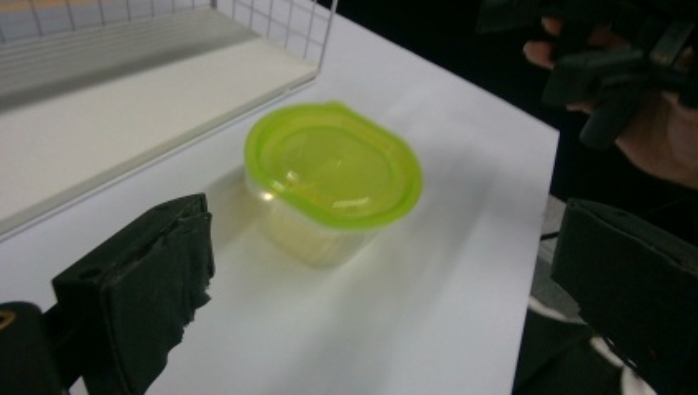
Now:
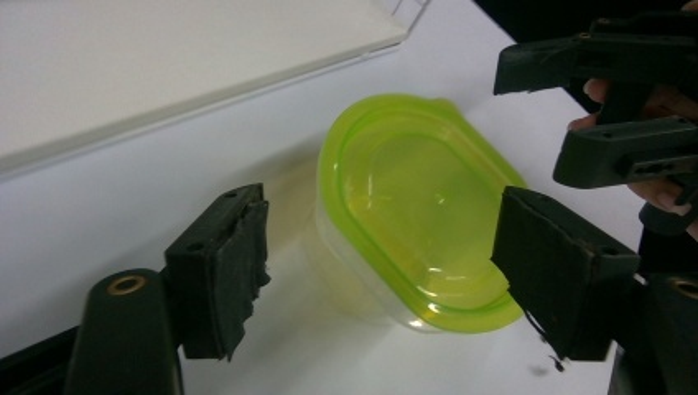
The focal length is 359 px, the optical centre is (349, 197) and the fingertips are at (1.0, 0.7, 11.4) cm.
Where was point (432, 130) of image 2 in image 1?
[326, 122]
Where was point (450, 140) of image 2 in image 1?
[341, 125]
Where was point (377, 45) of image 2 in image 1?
[295, 82]
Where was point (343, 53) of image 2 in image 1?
[268, 93]
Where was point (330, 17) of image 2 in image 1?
[252, 71]
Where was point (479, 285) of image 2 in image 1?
[386, 192]
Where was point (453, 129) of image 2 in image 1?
[342, 117]
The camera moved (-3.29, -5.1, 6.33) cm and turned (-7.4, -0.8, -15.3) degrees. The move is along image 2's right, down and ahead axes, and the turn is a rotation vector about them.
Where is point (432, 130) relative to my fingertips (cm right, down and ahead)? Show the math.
Match in image 1: (326, 122)
Lens distortion: small
With the camera's turn undone = (326, 122) rotated by (7.4, 0.8, 15.3) degrees = (358, 70)
Shift in x = 358 - 432 = -74 px
Pixels from centre = 358 - 349 = 9 px
Depth = (focal length * move right - pixels from centre * move ahead) / shift = (359 * (-3.29) - 9 * 6.33) / (-74) = (-1181.11 - 56.97) / (-74) = -1238.08 / (-74) = 16.7 cm
Right of the camera = (x - centre x) * depth / focal length = (432 - 349) * 16.7 / 359 = 3.9 cm
Down from the camera = (y - centre y) * depth / focal length = (130 - 197) * 16.7 / 359 = -3.1 cm
Offset = (right, down, depth) - fingertips = (3.9, -3.1, 16.7) - (1.0, 0.7, 11.4) = (2.9, -3.8, 5.3) cm
Between the fingers? no
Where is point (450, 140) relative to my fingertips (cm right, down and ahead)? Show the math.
Match in image 1: (341, 125)
Lens distortion: small
With the camera's turn undone = (341, 125) rotated by (7.4, 0.8, 15.3) degrees = (372, 77)
Shift in x = 372 - 450 = -78 px
Pixels from centre = 372 - 349 = 23 px
Depth = (focal length * move right - pixels from centre * move ahead) / shift = (359 * (-3.29) - 23 * 6.33) / (-78) = (-1181.11 - 145.59) / (-78) = -1326.7 / (-78) = 17.0 cm
Right of the camera = (x - centre x) * depth / focal length = (450 - 349) * 17.0 / 359 = 4.8 cm
Down from the camera = (y - centre y) * depth / focal length = (140 - 197) * 17.0 / 359 = -2.7 cm
Offset = (right, down, depth) - fingertips = (4.8, -2.7, 17.0) - (1.0, 0.7, 11.4) = (3.8, -3.4, 5.6) cm
Between the fingers? no
